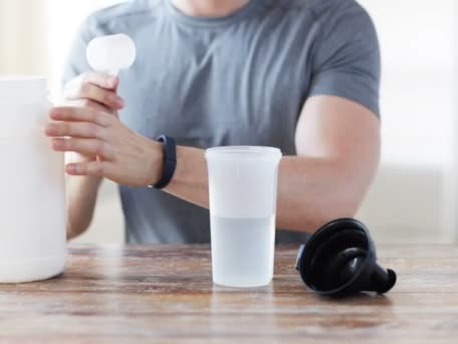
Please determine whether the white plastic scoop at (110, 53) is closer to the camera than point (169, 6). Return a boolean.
true

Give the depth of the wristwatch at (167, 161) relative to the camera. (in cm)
around 179.3 cm

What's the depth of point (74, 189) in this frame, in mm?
around 2151 mm

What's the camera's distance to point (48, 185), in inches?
around 63.7 in

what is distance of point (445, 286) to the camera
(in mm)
around 1615 mm

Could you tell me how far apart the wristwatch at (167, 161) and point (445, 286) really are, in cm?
around 40.0 cm

